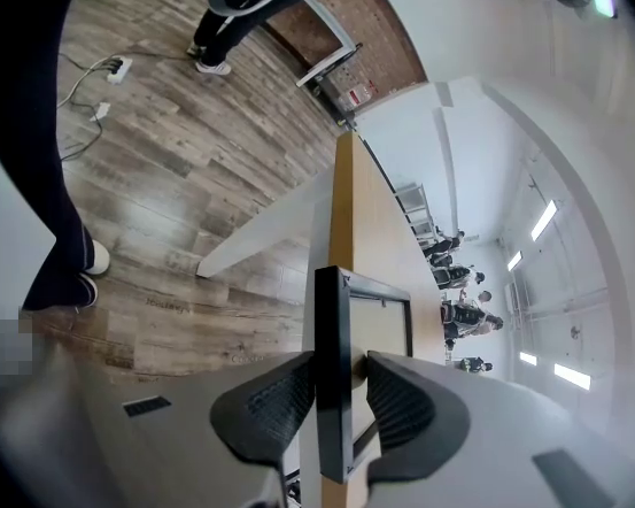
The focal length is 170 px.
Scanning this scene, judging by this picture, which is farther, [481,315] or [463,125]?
[463,125]

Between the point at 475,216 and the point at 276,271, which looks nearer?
the point at 276,271

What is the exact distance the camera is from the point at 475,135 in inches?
84.13

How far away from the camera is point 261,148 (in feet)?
4.226

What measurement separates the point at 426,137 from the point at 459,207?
2370 millimetres

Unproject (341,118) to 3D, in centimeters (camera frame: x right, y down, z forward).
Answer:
(33.0, -214.0, 237.2)

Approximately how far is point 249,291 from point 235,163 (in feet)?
2.843

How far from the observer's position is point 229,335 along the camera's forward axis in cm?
88.2

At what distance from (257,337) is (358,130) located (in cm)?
353.0

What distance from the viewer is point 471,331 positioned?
64.41 inches

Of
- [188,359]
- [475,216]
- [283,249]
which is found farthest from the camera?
[475,216]

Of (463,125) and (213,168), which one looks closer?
(213,168)

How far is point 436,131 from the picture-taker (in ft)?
7.949

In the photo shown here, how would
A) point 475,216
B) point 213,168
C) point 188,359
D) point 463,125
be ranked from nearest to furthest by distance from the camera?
point 188,359, point 213,168, point 463,125, point 475,216

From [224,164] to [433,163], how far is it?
3903 millimetres

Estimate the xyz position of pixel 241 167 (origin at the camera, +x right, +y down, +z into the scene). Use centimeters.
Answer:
(-53.9, -61.0, 113.4)

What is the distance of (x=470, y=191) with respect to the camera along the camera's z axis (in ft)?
10.644

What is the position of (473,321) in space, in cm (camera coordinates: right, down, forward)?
(199.6, 84.9, 162.1)

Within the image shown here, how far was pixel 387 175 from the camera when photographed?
143.88 inches

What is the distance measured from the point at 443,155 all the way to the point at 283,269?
151.56 inches

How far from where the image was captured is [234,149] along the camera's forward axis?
1.103 meters

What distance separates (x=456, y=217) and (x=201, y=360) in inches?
236.63

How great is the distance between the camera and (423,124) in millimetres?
2410
